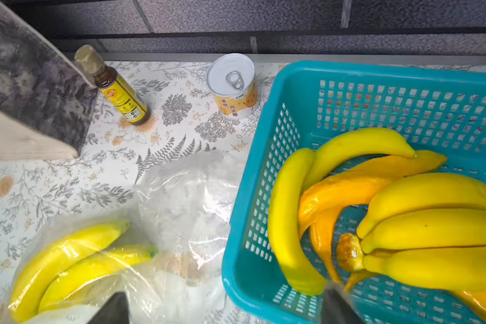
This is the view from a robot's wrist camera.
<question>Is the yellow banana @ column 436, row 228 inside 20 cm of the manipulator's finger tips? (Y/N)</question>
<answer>N</answer>
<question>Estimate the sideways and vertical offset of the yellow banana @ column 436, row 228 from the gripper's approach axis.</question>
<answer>right 18.9 cm and down 8.4 cm</answer>
